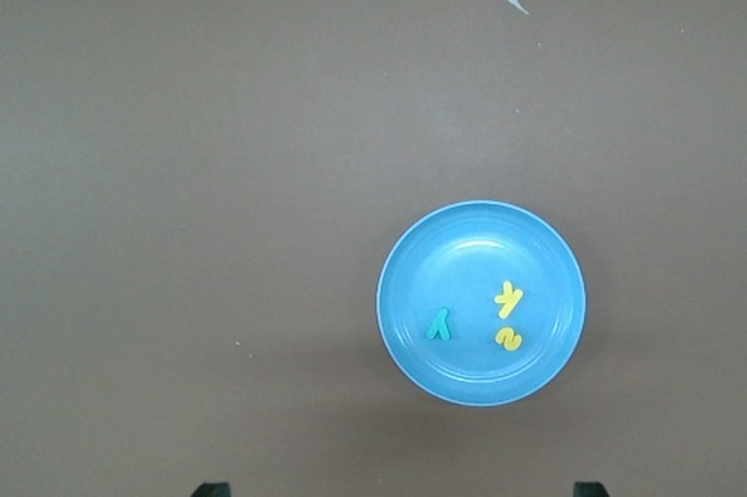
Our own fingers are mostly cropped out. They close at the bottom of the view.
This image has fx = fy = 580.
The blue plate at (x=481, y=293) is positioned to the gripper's right.
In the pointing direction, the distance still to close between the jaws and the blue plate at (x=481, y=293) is 40.4 cm.
